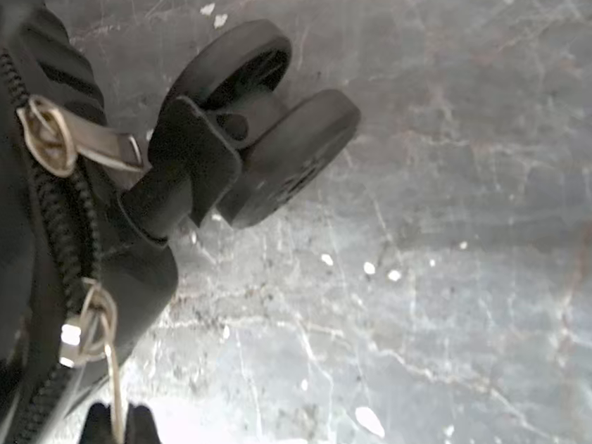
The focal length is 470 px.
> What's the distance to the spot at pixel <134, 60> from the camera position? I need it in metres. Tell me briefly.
Looking through the camera, the spot at pixel <134, 60> is about 0.189 m away.
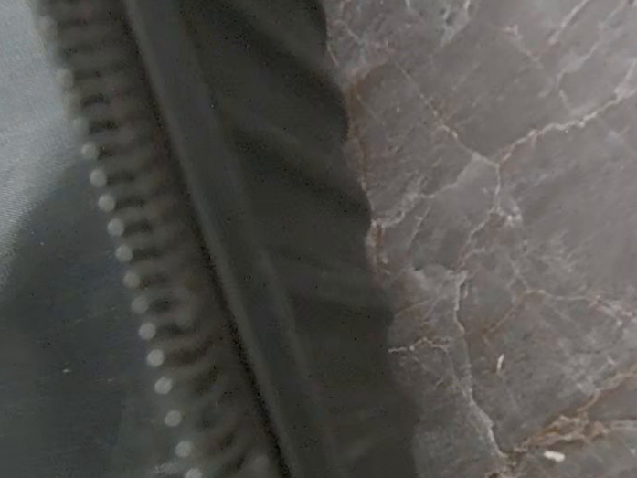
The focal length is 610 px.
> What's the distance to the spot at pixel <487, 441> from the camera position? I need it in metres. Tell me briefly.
Looking through the camera, the spot at pixel <487, 441> is about 0.126 m away.
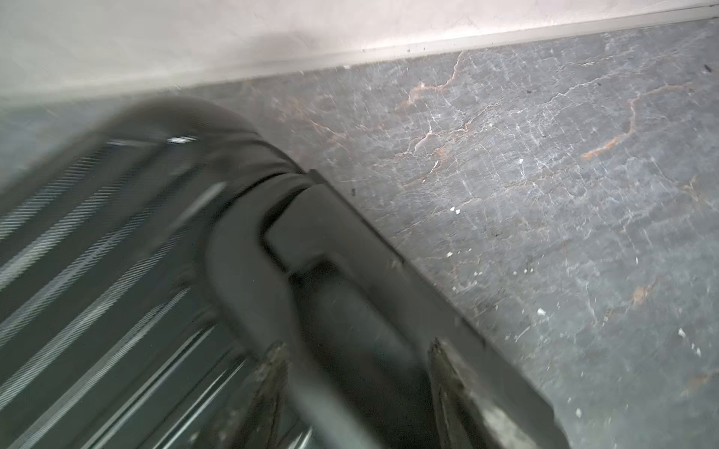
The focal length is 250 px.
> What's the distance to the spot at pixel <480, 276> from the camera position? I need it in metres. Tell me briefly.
Looking through the camera, the spot at pixel <480, 276> is about 0.306 m away.
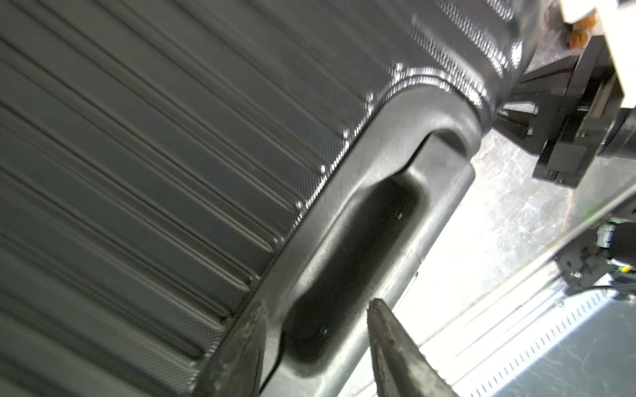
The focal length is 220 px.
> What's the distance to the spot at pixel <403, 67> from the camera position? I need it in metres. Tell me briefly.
Looking through the camera, the spot at pixel <403, 67> is about 0.111 m away.
